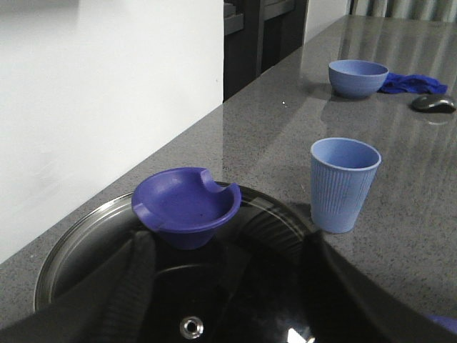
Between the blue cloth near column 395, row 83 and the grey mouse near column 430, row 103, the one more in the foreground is the grey mouse.
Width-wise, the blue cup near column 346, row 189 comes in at 6.8 cm.
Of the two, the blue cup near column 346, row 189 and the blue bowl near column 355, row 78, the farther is the blue bowl.
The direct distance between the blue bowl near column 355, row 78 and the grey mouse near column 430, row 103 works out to 17.5 cm.
